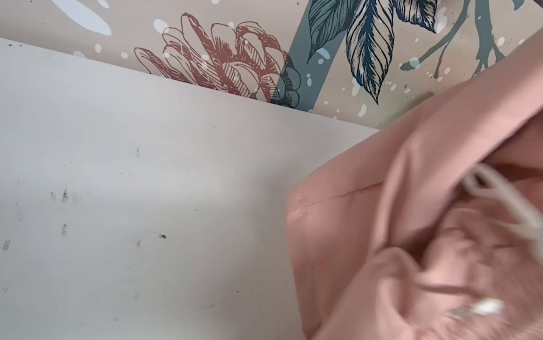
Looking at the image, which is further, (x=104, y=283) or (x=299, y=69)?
(x=299, y=69)

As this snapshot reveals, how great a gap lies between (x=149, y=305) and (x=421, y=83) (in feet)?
2.004

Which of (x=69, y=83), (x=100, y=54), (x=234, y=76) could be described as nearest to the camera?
(x=69, y=83)

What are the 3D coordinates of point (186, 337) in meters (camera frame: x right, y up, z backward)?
(-0.076, -0.146, -0.307)

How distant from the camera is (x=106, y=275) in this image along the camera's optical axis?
0.320 m

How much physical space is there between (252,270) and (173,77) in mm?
324

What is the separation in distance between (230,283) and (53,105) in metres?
0.284

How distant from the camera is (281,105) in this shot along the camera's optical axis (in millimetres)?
616

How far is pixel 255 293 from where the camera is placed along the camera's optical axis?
1.165 feet

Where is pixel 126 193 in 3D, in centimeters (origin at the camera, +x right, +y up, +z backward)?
(-15.4, -2.5, -38.0)

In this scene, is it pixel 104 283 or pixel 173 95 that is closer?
pixel 104 283

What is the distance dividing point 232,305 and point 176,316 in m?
0.054

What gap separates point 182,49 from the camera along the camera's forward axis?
0.517 metres

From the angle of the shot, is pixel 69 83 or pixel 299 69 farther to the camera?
pixel 299 69

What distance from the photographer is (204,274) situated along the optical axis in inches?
13.77

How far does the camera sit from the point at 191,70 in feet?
1.777

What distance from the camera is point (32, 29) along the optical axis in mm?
470

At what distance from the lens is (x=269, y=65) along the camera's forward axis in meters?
0.558

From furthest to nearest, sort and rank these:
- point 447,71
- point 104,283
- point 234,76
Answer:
point 447,71
point 234,76
point 104,283

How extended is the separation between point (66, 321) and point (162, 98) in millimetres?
294

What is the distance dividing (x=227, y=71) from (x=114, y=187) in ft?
0.857

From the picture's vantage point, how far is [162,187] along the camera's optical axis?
40.1 cm

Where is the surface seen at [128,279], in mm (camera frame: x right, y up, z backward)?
(-132, -98, -324)
